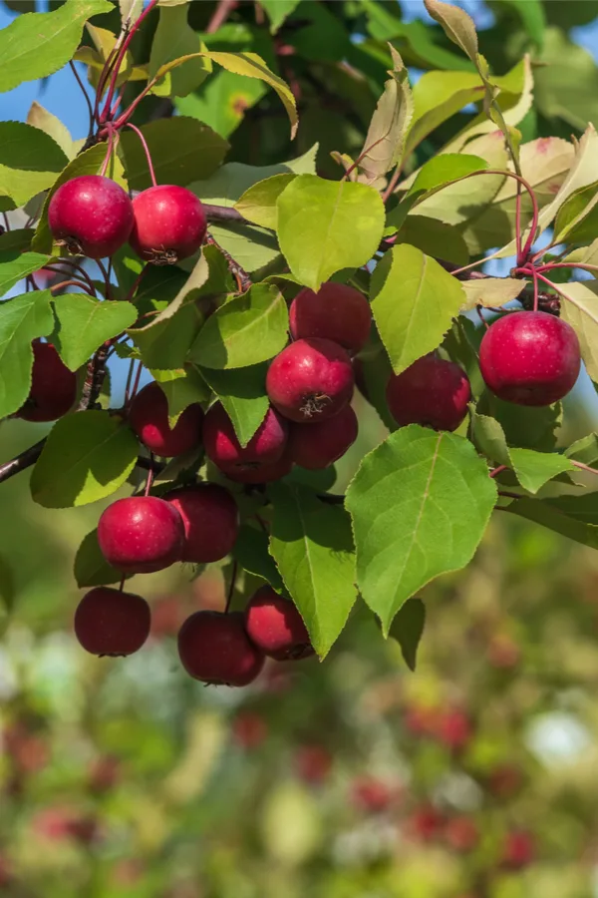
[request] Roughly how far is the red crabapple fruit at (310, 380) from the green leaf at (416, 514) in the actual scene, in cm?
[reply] 4.8
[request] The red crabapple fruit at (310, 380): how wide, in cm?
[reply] 2.5
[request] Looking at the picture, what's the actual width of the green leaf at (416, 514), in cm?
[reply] 3.8
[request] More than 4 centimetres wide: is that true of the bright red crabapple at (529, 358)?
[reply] No
